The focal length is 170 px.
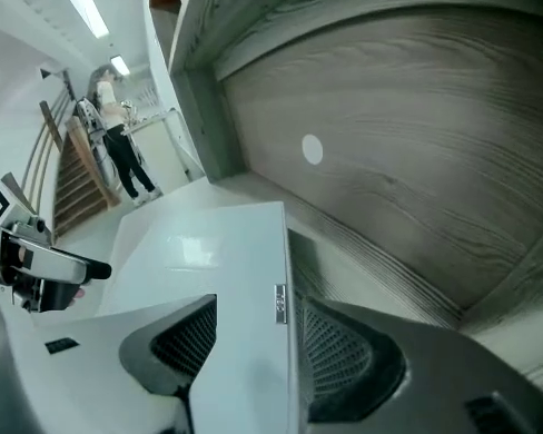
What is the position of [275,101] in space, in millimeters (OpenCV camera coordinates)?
(11, -211, 274)

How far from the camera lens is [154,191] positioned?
1650 mm

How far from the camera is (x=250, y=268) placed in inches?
5.85

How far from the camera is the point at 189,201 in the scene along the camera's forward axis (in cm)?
43.5

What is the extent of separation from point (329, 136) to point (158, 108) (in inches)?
186.50

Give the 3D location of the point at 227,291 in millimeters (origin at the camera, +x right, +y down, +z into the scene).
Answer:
(-37, 64, 135)

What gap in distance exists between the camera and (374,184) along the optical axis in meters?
0.199

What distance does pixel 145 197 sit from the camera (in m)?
1.659

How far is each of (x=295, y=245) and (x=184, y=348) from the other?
0.220 meters

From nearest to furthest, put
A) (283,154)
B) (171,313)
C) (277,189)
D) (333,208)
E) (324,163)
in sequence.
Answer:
(171,313), (324,163), (333,208), (283,154), (277,189)

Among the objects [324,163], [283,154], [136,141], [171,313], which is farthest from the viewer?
[136,141]

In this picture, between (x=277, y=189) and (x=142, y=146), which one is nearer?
(x=277, y=189)

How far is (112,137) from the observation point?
118.7 centimetres

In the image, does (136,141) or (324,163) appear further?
(136,141)

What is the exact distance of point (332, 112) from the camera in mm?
198

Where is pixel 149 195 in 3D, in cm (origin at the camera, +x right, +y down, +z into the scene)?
(-140.8, -25.4, 165.7)

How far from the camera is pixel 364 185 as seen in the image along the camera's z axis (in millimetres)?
214

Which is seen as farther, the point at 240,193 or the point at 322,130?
the point at 240,193

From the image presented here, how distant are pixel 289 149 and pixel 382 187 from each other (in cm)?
18.6

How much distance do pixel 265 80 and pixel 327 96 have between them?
14.4 centimetres

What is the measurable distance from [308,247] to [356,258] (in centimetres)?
7.2

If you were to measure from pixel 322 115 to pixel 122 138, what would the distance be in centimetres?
201.2

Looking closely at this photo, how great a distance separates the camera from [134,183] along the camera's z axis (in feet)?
5.403
